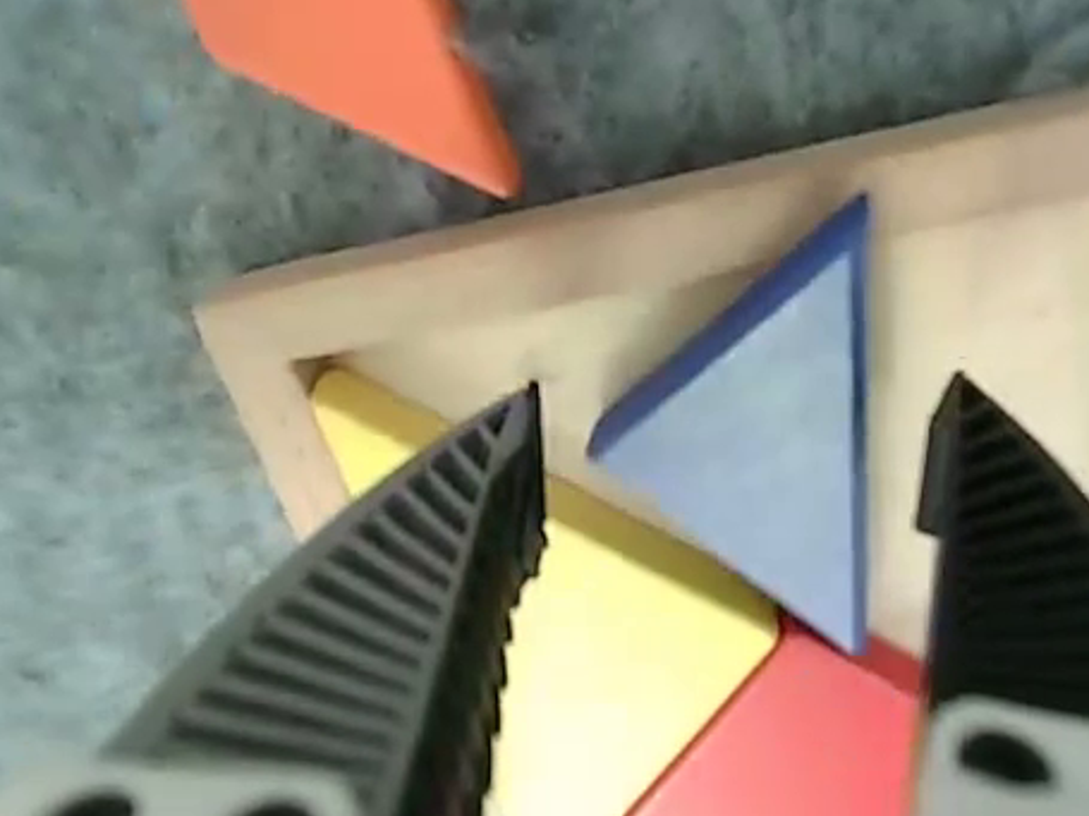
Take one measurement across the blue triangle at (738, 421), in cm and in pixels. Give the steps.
True span ≈ 3.3 cm
Endpoints: (599, 419), (865, 423)
Apparent span = sqrt((865 - 599)^2 + (423 - 419)^2) = 266 px
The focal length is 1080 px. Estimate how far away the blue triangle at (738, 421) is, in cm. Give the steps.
Distance = focal length * true span / apparent span = 1080 * 3.3 / 266 = 13.4 cm
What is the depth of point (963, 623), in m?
0.09
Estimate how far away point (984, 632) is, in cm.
8.6
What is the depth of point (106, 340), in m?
0.14
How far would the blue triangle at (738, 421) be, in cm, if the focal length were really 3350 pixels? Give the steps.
Distance = focal length * true span / apparent span = 3350 * 3.3 / 266 = 41.6 cm
